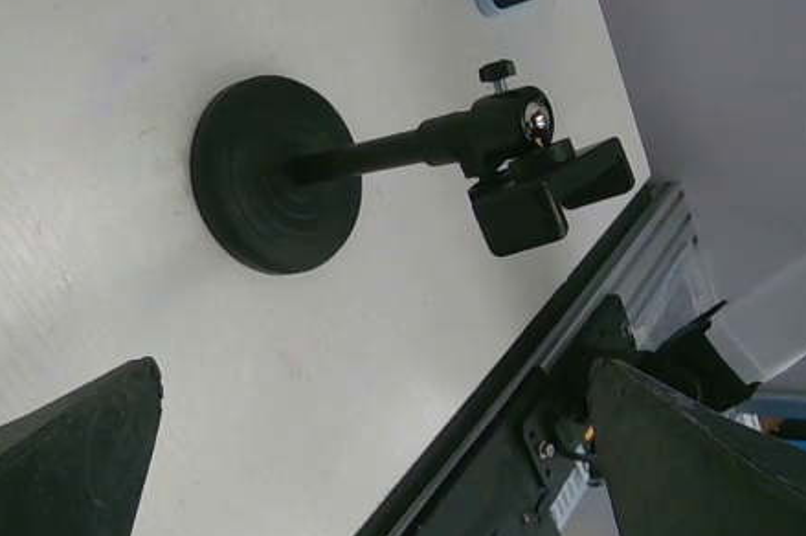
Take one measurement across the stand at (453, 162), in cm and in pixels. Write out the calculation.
True size ≈ 21.0 cm
Edge pixels: (194, 181), (623, 151)
Size in the image = √((623 - 194)² + (181 - 151)²) = 430 px
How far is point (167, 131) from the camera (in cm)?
36.7
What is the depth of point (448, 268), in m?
0.519
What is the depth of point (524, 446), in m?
0.570
